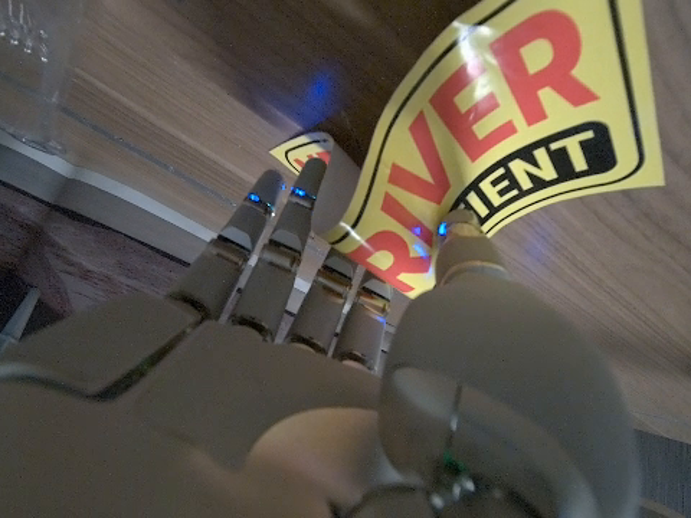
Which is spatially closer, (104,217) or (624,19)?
(624,19)

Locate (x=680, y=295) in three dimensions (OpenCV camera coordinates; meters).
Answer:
(0.201, 0.021, 0.192)

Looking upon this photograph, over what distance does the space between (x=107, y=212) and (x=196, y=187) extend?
0.163m

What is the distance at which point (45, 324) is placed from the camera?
364 mm

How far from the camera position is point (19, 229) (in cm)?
38.4

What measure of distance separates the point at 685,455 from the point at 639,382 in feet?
4.378

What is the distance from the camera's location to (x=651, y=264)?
176 mm

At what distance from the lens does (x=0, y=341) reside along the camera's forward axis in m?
0.350

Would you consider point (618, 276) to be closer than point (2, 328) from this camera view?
Yes

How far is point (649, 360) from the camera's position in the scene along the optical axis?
11.80 inches

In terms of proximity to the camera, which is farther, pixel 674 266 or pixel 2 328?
pixel 2 328

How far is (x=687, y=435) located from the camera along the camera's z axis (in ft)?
1.745

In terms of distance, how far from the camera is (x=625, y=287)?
204 millimetres

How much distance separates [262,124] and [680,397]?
52.4 cm

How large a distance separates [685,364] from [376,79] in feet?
1.164

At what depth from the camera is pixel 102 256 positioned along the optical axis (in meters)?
0.393

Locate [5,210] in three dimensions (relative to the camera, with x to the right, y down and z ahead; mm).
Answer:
(-404, -52, 378)
